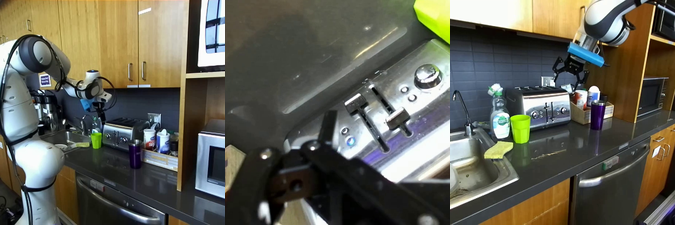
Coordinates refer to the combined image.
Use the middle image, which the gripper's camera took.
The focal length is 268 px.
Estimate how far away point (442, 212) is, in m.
0.08
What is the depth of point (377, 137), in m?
0.34
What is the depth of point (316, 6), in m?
0.37
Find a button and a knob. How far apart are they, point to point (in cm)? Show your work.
Button: at (350, 141), depth ≈ 35.1 cm
Knob: at (427, 76), depth ≈ 35.1 cm
Difference across the image ≈ 13.2 cm
Depth difference = 35.1 − 35.1 = 0.0 cm
Straight-line distance = √(difference across the image² + depth difference²) = √(13.2² + 0.0²) = 13.2 cm
